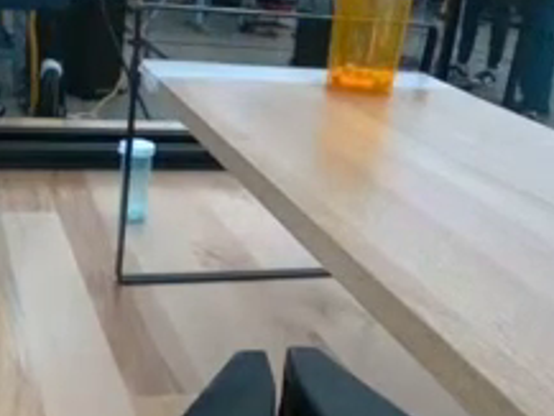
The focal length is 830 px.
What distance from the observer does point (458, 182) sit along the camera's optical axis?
13.17 inches

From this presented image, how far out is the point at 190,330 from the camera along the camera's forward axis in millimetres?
495

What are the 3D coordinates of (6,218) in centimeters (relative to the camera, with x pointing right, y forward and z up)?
(-20.9, 62.1, -0.8)

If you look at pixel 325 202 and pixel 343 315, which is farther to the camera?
pixel 343 315

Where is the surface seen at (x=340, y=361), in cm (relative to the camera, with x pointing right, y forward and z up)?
(3.6, 48.8, -9.0)

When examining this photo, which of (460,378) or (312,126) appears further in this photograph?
(312,126)

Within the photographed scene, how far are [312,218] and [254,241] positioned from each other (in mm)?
374

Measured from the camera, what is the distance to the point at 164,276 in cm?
55.9

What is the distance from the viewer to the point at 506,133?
0.435m

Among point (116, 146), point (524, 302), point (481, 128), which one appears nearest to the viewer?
point (524, 302)

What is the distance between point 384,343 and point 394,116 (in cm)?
15.3

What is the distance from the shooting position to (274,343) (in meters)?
0.497

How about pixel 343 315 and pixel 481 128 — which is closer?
pixel 481 128

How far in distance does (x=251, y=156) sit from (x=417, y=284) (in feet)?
0.389

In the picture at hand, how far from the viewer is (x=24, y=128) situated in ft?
2.581

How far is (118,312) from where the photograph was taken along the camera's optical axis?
19.81 inches

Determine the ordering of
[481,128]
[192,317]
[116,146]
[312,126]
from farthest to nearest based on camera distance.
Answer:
[116,146] > [192,317] > [481,128] > [312,126]

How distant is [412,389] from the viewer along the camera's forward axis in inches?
18.43

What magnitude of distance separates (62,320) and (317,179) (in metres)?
0.234

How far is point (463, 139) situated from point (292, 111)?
8.3cm

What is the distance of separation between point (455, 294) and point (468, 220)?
6.7cm

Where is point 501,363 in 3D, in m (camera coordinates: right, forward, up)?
(0.051, 0.195, -0.036)

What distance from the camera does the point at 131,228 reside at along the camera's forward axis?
2.097 ft
